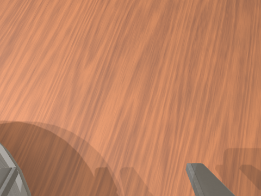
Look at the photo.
Input: Distance of pixel (56, 133) relative to pixel (255, 70)? Answer in inches. Use a full sentence.
Output: The distance separating pixel (255, 70) and pixel (56, 133) is roughly 9 inches.
Input: Estimate the true distance between pixel (224, 167) and pixel (72, 128). Answer in inches. Use a full sentence.
Output: The 3D distance between pixel (224, 167) and pixel (72, 128) comes to 6 inches.
Input: camera to pixel (121, 134) distance pls
Answer in inches. Use a full sentence.
Output: From the lens, pixel (121, 134) is about 8 inches away.
Input: Is pixel (180, 49) or is pixel (29, 169) the farther one from the camera? Use a full sentence.
Output: Of pixel (180, 49) and pixel (29, 169), the one farther from the camera is pixel (180, 49).
Input: How far from the camera would you say pixel (72, 128) is? Answer in inches. Use a full sentence.
Output: The distance between the camera and pixel (72, 128) comes out to 8 inches.
Input: Estimate depth: pixel (56, 133). Answer in inches. Use a full sentence.
Output: Seen from the camera, pixel (56, 133) lies at a depth of 7 inches.
